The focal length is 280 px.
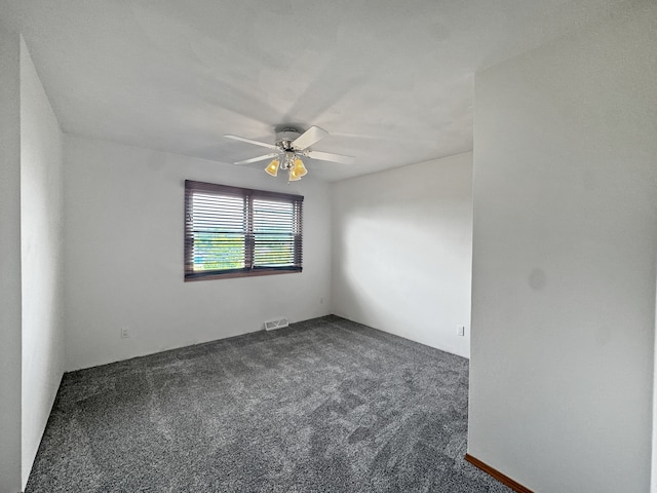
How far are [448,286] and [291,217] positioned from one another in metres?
2.63

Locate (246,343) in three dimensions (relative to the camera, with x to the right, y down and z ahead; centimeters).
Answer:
(-110, 131, 384)

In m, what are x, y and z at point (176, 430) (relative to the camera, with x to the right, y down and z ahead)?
(-1.12, 1.36, 2.09)

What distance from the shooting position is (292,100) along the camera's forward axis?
214cm

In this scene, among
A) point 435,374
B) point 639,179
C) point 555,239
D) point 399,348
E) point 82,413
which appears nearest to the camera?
point 639,179

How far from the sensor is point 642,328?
1258mm

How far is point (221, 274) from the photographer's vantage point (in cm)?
399

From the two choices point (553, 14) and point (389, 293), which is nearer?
point (553, 14)

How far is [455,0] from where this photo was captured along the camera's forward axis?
1.26 meters

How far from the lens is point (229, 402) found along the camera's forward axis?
2480 millimetres

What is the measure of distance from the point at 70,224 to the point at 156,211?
81cm

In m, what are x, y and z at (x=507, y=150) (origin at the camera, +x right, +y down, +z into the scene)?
(1.05, -0.57, 1.67)

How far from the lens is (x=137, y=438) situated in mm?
2010

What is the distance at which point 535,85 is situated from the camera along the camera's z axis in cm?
156

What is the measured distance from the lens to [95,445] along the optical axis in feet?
6.36

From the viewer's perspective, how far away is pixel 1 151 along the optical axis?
150 centimetres

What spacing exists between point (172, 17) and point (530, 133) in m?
1.94

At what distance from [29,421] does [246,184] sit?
127 inches

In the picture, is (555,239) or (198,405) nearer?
(555,239)

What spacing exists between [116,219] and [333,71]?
2.94 m

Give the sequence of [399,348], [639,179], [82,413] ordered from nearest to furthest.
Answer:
1. [639,179]
2. [82,413]
3. [399,348]

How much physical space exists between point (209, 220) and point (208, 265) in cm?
62

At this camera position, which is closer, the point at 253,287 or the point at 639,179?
the point at 639,179
